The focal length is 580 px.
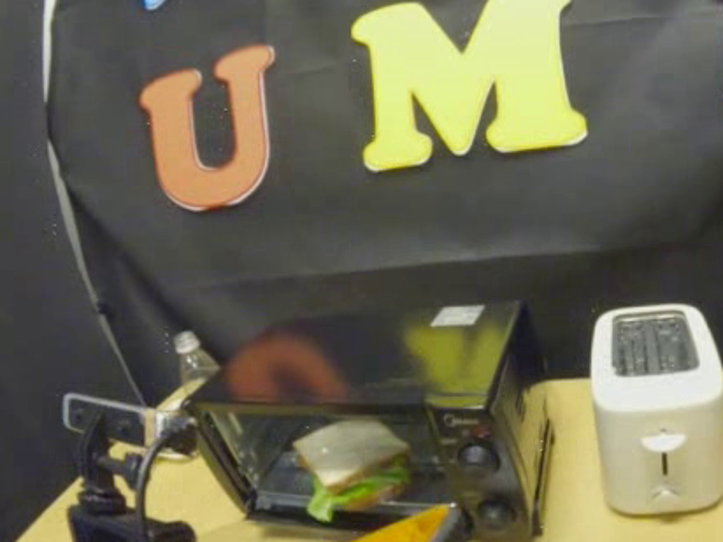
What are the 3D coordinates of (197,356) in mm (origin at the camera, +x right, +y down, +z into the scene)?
(-220, 117, 705)

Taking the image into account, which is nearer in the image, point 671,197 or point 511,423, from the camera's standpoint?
point 511,423

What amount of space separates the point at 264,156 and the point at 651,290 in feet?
2.28

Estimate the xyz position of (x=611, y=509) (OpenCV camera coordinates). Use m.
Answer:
(0.235, 0.278, 0.482)

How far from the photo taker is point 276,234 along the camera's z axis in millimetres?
1007

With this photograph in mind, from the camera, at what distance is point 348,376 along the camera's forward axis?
0.53 metres

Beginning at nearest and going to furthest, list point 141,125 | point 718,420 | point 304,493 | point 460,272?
point 718,420, point 304,493, point 460,272, point 141,125

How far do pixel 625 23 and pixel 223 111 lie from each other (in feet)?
2.27

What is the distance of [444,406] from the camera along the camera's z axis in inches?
17.33

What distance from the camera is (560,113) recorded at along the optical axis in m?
0.76

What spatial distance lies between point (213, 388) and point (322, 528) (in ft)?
0.66

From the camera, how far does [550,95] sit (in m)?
0.76

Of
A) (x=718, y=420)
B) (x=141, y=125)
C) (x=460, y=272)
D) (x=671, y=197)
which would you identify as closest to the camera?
(x=718, y=420)

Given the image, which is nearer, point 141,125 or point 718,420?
point 718,420

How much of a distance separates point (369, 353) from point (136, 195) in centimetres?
78.0

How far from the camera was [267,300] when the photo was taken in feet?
3.46

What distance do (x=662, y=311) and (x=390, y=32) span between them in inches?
25.19

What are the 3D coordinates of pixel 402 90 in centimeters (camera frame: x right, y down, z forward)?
(4.8, -32.1, 85.8)

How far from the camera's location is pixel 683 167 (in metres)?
0.68

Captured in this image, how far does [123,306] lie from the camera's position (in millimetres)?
1227

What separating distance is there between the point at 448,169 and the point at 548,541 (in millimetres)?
611

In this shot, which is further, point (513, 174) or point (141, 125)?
point (141, 125)

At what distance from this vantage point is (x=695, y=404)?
1.301ft
